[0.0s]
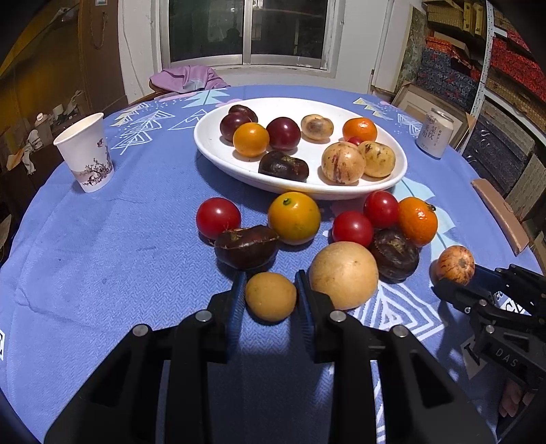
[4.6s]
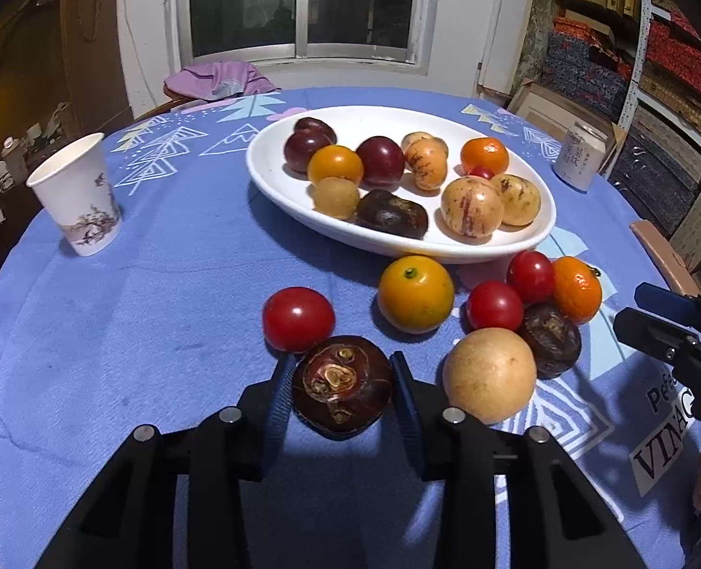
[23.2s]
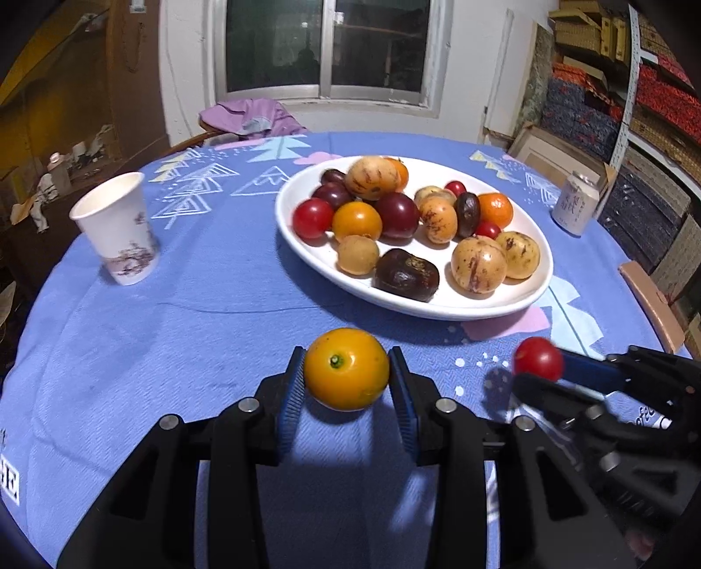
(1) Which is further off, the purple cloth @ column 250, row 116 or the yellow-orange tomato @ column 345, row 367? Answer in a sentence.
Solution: Between the purple cloth @ column 250, row 116 and the yellow-orange tomato @ column 345, row 367, the more distant from the lens is the purple cloth.
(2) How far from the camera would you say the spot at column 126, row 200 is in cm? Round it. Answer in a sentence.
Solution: The spot at column 126, row 200 is at a depth of 14 cm.
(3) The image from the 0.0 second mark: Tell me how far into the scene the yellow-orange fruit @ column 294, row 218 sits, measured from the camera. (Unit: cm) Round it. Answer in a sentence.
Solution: The yellow-orange fruit @ column 294, row 218 sits 13 cm from the camera.
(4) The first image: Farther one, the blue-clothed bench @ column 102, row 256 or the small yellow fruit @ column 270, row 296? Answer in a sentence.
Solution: Between the blue-clothed bench @ column 102, row 256 and the small yellow fruit @ column 270, row 296, the one lying at greater depth is the blue-clothed bench.
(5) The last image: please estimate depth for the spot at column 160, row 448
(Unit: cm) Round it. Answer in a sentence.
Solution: Relative to the camera, the spot at column 160, row 448 sits at a depth of 5 cm.
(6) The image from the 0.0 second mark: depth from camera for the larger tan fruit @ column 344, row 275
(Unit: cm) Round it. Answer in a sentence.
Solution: The image puts the larger tan fruit @ column 344, row 275 at a depth of 11 cm.
